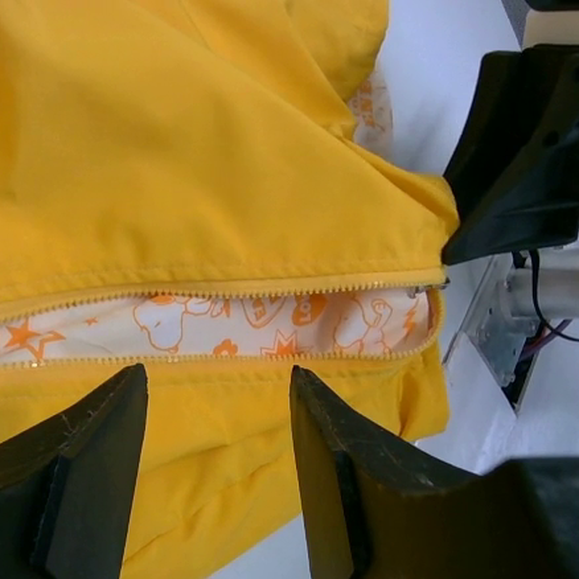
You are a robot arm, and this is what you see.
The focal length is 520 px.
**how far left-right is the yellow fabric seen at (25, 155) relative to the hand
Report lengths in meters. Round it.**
left 0.09 m

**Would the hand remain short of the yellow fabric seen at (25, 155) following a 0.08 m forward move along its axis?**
yes

